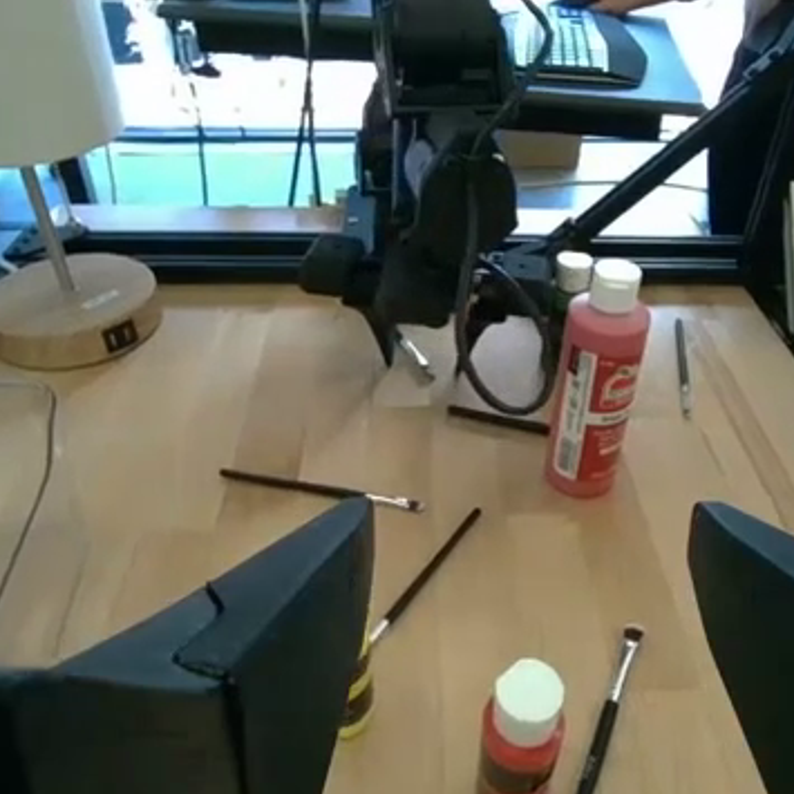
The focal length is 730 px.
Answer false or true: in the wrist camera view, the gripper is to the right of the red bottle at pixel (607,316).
false

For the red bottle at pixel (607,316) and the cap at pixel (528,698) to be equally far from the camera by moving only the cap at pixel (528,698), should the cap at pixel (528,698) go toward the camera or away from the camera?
away from the camera

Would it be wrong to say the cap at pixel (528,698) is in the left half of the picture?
yes

